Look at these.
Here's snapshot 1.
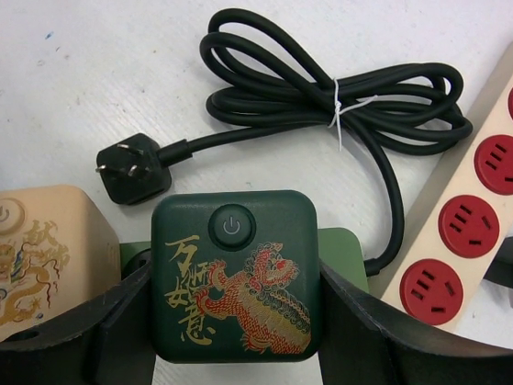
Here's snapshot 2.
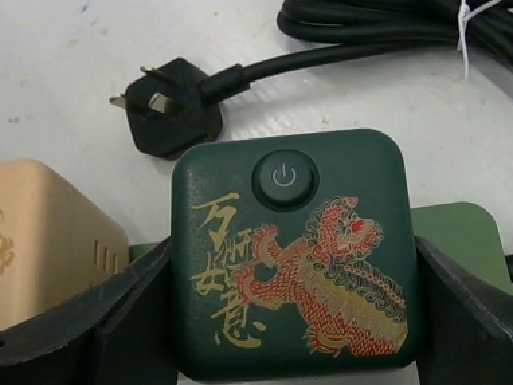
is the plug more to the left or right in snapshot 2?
left

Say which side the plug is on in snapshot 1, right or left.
left

